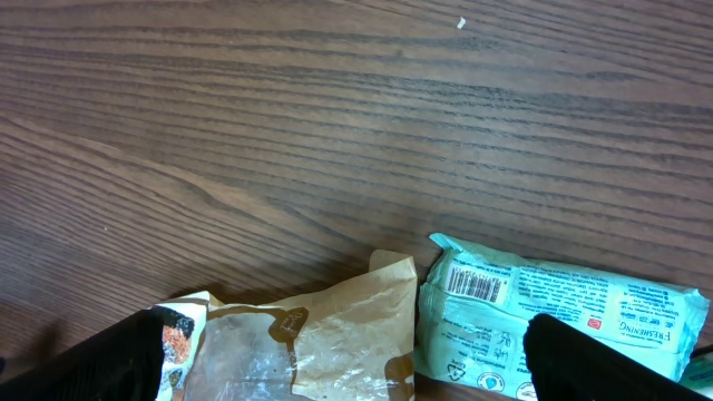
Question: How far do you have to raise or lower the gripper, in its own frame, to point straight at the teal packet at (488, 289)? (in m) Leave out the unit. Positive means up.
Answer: -0.045

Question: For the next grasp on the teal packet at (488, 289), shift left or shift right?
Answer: right

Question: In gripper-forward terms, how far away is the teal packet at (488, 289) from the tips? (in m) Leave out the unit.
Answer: 0.074

